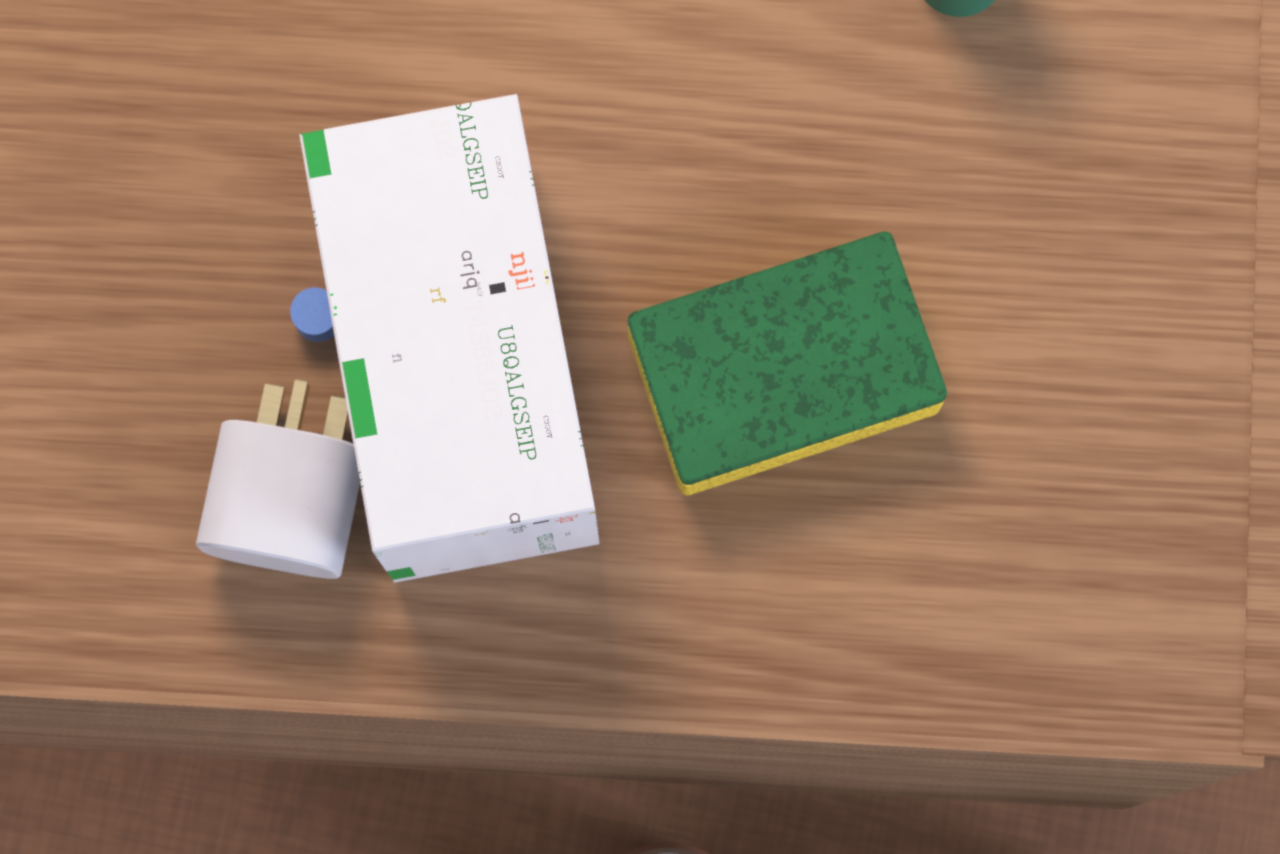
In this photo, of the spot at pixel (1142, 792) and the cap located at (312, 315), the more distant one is the spot at pixel (1142, 792).
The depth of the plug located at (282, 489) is 0.975 meters.
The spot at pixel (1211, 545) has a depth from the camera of 1.012 meters.
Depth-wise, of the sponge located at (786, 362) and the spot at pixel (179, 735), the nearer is the sponge located at (786, 362).
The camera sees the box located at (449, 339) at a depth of 0.941 meters.
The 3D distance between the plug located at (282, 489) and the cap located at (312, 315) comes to 0.068 meters.
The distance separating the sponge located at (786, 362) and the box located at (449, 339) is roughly 0.117 meters.
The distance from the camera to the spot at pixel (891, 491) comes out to 1.015 meters.
